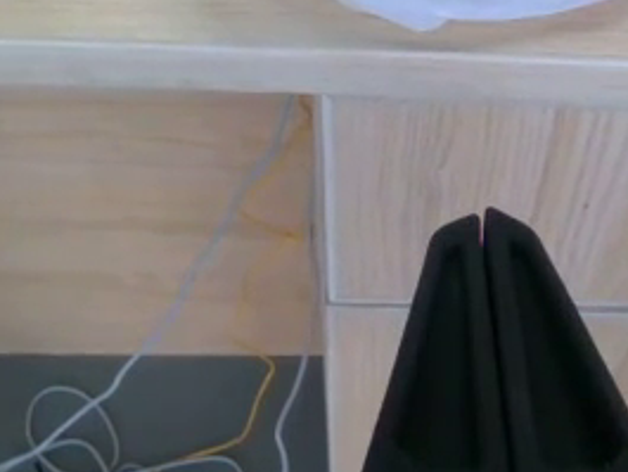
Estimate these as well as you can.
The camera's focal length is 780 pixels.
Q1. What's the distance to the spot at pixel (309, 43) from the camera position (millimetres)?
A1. Roughly 270 mm.

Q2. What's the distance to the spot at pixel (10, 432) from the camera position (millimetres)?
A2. Roughly 1204 mm.

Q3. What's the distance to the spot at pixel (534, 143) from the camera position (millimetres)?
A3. Roughly 299 mm.

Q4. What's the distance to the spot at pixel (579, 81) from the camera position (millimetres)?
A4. Roughly 269 mm.

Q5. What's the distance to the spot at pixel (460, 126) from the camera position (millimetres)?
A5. Roughly 296 mm.

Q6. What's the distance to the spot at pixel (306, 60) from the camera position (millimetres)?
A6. Roughly 271 mm.

